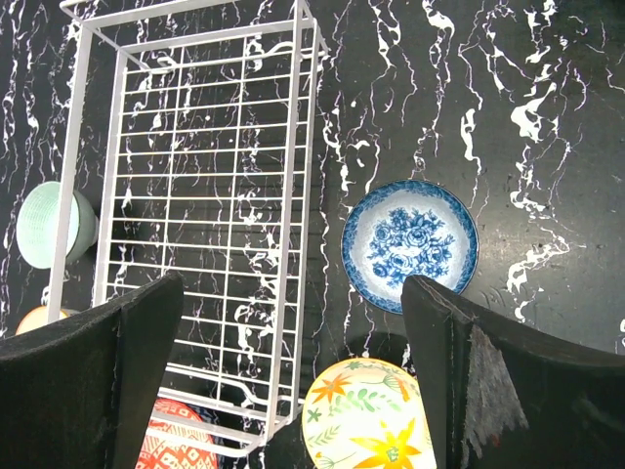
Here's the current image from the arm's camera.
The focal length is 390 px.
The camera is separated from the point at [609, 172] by 33.5 centimeters.
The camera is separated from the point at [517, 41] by 37.2 centimeters.
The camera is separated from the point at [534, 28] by 36.8 centimeters.
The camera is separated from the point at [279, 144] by 44.6 centimeters.
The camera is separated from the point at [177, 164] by 49.2 centimeters.
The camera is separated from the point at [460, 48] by 38.9 centimeters.
